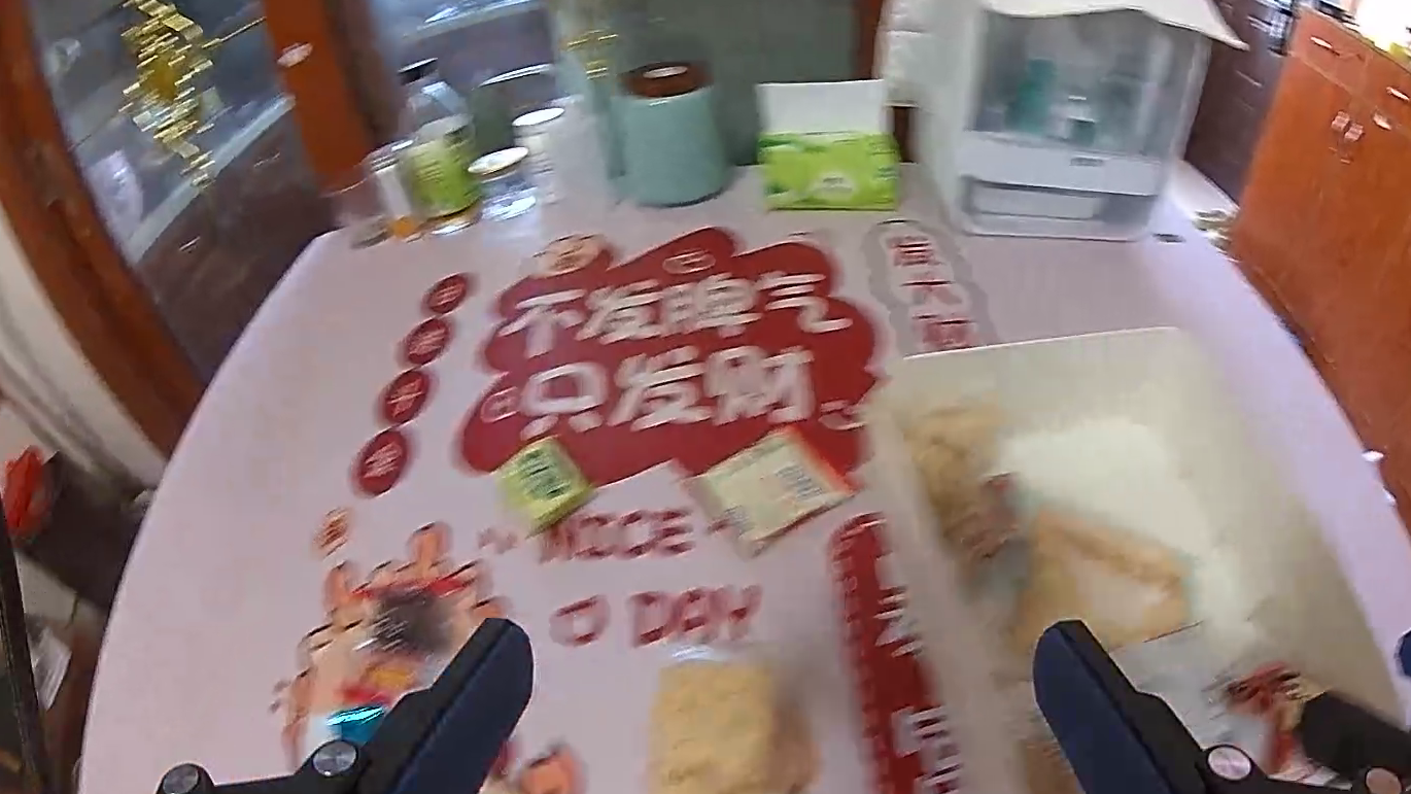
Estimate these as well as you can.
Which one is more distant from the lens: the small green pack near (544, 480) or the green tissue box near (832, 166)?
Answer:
Farther: the green tissue box
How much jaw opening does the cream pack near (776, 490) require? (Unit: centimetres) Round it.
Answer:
Somewhere near 7 cm.
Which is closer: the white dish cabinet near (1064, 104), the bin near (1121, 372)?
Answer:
the bin
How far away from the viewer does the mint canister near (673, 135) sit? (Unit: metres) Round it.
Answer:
0.55 m.
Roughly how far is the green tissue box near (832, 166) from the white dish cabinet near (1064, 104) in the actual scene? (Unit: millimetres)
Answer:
Roughly 231 mm in a straight line.
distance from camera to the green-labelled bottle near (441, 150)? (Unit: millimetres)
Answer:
Somewhere near 538 mm.
